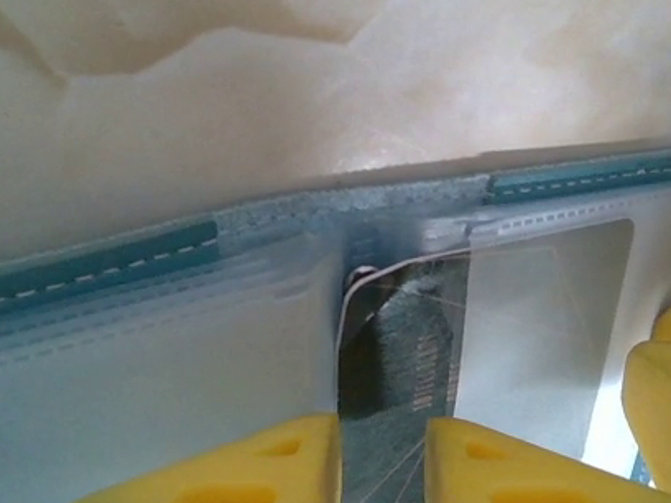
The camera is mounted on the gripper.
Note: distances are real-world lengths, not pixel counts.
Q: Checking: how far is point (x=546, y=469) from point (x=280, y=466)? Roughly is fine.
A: 3 centimetres.
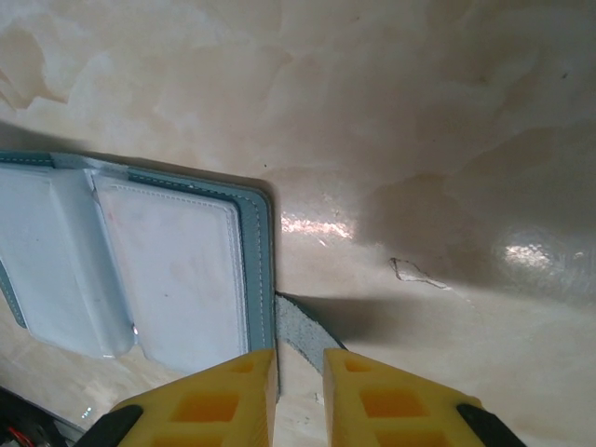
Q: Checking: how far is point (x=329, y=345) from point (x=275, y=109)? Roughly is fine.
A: 8 centimetres.
